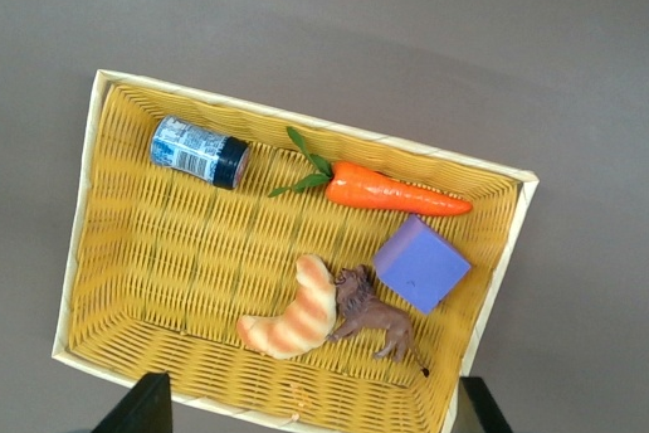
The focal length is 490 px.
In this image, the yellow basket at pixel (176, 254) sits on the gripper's left.
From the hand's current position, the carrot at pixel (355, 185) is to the right.
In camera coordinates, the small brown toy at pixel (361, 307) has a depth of 47.5 cm.
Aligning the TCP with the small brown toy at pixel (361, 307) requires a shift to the right.
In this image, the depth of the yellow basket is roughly 49.8 cm.
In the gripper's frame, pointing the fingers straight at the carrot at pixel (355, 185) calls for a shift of 1.7 cm right and 4.8 cm up.
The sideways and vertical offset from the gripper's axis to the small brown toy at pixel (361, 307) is 2.3 cm right and 7.2 cm down.
